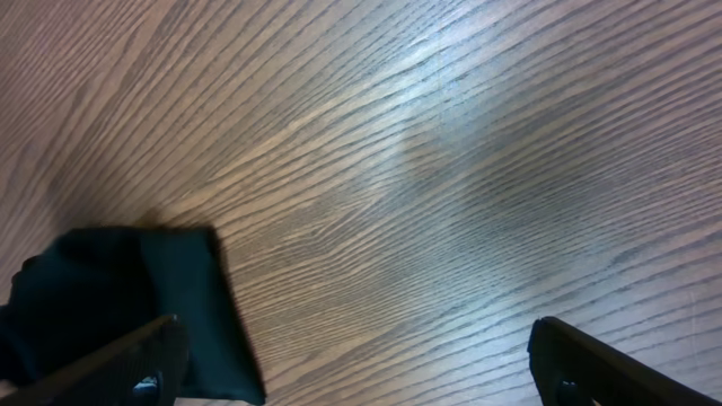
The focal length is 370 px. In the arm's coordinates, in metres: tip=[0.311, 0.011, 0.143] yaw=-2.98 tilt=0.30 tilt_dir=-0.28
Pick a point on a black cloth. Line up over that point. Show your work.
Black cloth: at (119, 275)
Spot straight below the gripper: (424, 188)
Gap right in the picture ≈ -0.247 m
Gap up in the picture ≈ -0.089 m
Picture right, in the arm's axes = (cos(yaw), sin(yaw)) = (cos(-2.98), sin(-2.98)) = (-0.987, -0.161)
Picture up, in the arm's axes = (-sin(yaw), cos(yaw)) = (0.161, -0.987)
Move = gap right · picture right + gap up · picture up = -0.247 · (-0.987, -0.161) + (-0.089) · (0.161, -0.987) = (0.229, 0.128) m
Target = tip + move = (0.311, 0.011) + (0.229, 0.128) = (0.540, 0.139) m
Distance to move = √(0.229² + 0.128²) = 0.262 m
Lined up already (within 0.02 m)? 0.262 ≥ 0.02, so no
